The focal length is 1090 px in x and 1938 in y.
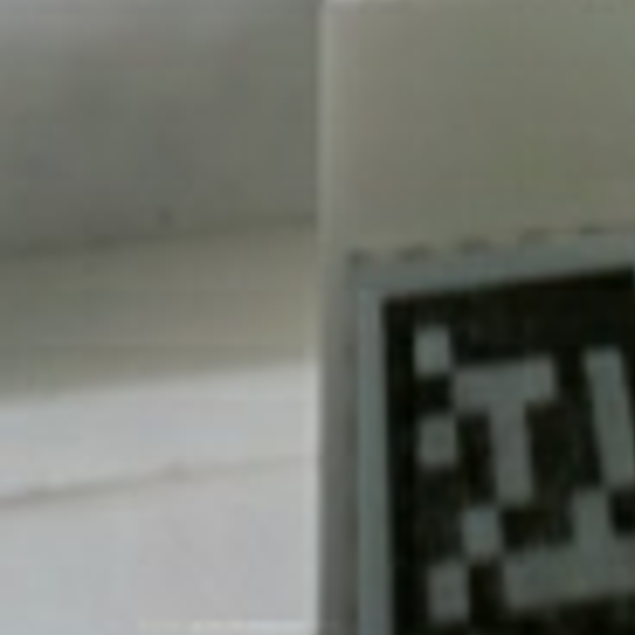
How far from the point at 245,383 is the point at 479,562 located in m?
0.06

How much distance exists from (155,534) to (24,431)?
0.02 meters

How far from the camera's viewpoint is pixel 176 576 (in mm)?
135

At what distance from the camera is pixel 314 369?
0.13m

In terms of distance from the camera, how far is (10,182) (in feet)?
0.50

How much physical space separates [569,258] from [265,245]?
68mm

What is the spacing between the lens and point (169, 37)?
0.15 meters

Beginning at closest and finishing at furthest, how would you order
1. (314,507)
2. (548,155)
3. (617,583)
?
(617,583) < (548,155) < (314,507)

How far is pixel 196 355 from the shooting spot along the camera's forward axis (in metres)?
0.13

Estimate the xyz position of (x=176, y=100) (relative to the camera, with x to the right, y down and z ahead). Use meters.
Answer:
(-0.019, -0.016, 0.148)

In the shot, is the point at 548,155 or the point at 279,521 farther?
the point at 279,521

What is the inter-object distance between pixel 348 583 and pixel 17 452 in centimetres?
7.3

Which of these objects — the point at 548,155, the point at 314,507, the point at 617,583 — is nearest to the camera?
the point at 617,583

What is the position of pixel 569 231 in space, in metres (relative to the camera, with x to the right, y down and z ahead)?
(0.020, -0.004, 0.087)

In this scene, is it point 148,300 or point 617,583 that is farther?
point 148,300

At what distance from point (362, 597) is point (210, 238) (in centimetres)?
8.6

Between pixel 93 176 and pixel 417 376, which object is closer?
pixel 417 376

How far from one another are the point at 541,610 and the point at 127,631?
81 millimetres

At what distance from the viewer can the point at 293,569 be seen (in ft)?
0.44

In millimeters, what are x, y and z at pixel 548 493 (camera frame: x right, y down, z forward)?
(15, 6, 69)

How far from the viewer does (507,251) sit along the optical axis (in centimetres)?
8.6

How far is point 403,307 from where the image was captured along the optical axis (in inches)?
3.13

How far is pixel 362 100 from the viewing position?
9.6 centimetres
